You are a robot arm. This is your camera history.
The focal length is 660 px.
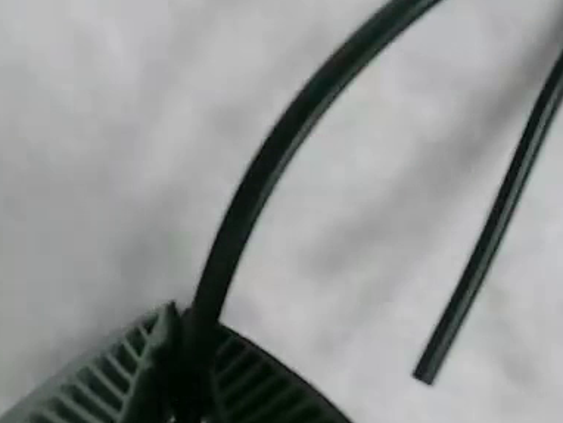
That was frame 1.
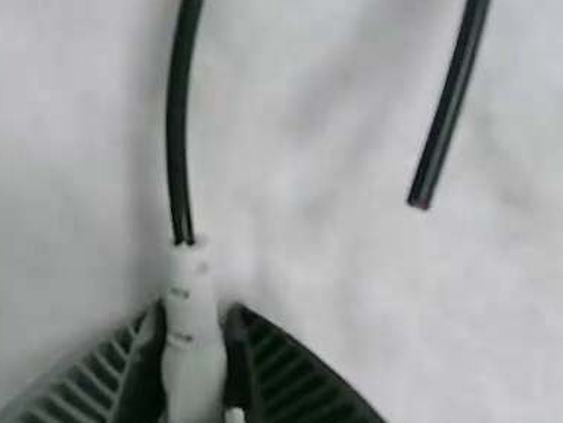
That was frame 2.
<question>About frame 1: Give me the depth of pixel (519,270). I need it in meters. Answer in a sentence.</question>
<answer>It's roughly 0.123 m from the lens.</answer>
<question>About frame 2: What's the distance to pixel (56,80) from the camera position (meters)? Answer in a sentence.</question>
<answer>It's about 0.110 m away.</answer>
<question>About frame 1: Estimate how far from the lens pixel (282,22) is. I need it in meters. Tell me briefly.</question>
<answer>About 0.114 m from the camera.</answer>
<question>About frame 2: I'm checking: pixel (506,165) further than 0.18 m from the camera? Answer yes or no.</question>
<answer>No.</answer>
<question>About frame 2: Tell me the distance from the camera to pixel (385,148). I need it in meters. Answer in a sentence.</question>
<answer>The depth is 0.117 m.</answer>
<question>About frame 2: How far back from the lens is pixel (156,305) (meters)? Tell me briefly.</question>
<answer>0.128 m.</answer>
